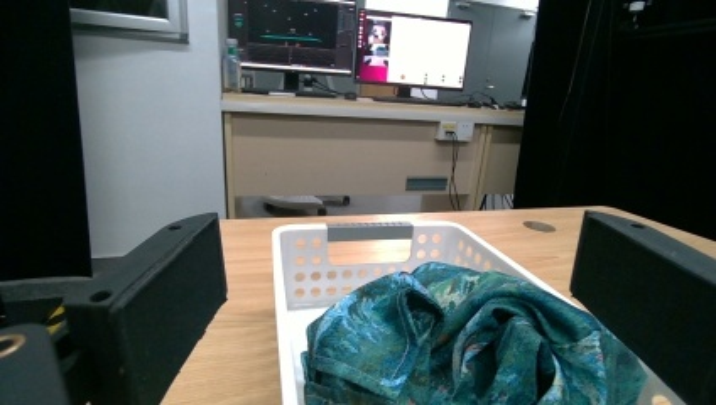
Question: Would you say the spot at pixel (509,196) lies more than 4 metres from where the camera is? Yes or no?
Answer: No.

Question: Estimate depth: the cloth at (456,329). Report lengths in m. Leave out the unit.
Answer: 0.18

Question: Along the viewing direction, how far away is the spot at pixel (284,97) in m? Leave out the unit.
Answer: 1.51

